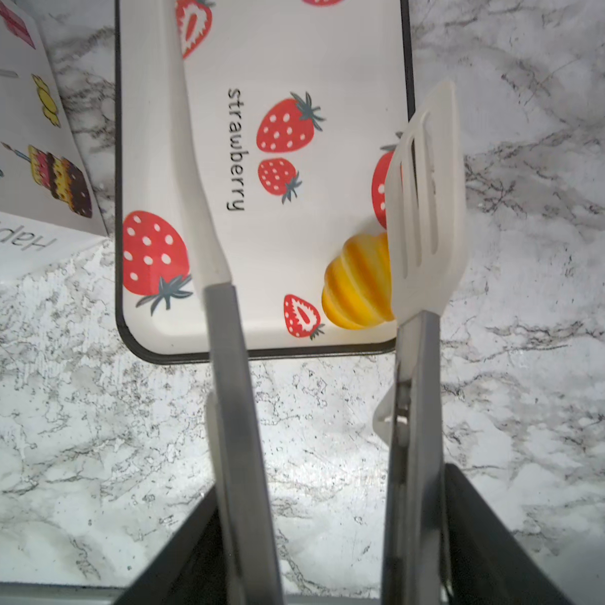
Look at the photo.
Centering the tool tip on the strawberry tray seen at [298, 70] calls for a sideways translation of 40 mm left.
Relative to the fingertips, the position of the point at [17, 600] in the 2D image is lower.
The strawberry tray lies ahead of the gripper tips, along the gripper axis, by 306 mm.
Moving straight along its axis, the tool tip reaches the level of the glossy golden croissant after 160 mm.
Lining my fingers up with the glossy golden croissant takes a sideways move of 10 mm right.
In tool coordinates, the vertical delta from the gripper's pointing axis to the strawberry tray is 117 mm up.
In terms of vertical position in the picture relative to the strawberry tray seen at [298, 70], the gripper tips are further down.
